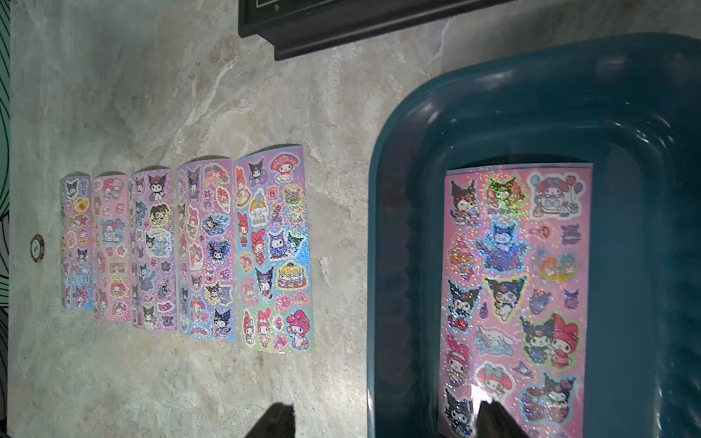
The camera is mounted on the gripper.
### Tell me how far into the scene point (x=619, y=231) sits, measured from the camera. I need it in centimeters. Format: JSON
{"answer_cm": 16.0}

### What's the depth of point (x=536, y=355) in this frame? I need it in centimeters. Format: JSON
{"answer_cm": 18.0}

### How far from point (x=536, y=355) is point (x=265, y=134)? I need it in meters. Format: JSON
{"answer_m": 0.266}

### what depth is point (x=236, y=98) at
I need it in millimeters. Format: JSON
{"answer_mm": 318}

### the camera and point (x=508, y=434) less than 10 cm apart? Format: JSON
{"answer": true}

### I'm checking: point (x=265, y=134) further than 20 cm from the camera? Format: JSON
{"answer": true}

